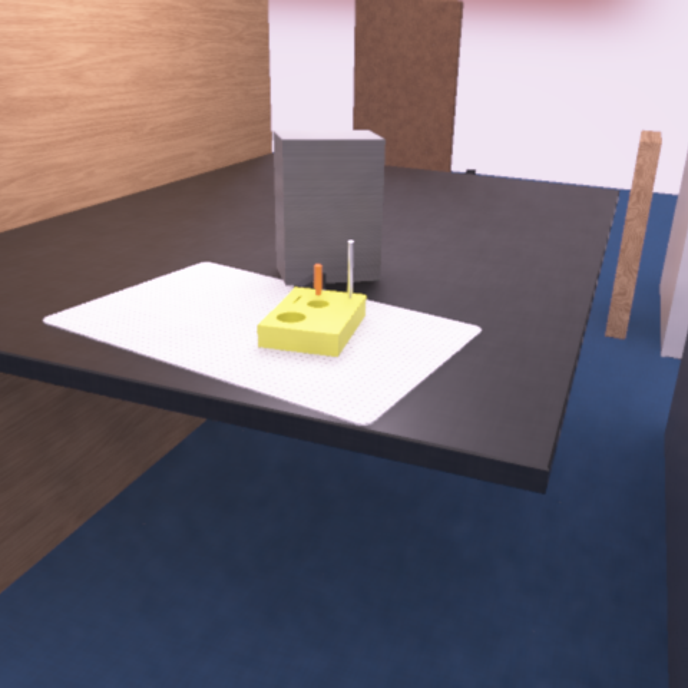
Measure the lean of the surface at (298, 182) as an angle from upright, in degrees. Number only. 0
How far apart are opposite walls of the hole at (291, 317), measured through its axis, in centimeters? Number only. 3.3
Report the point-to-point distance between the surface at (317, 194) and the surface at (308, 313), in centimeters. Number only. 19.9
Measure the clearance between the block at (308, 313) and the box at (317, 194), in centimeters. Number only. 8.1
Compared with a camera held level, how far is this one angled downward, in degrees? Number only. 24
